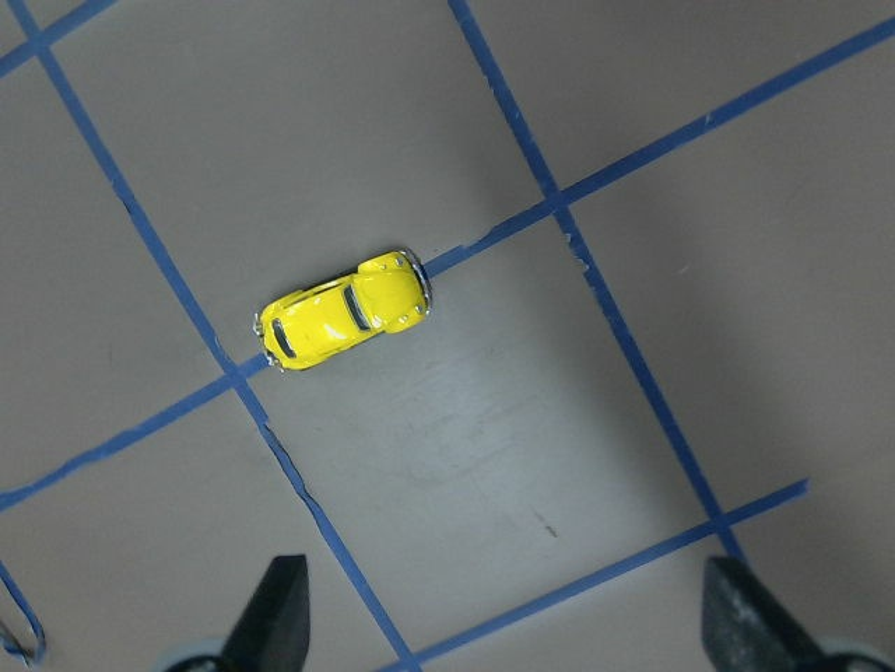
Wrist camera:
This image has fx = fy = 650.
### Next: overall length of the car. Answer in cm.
11.4

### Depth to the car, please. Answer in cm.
39.2

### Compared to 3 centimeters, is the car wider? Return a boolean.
true

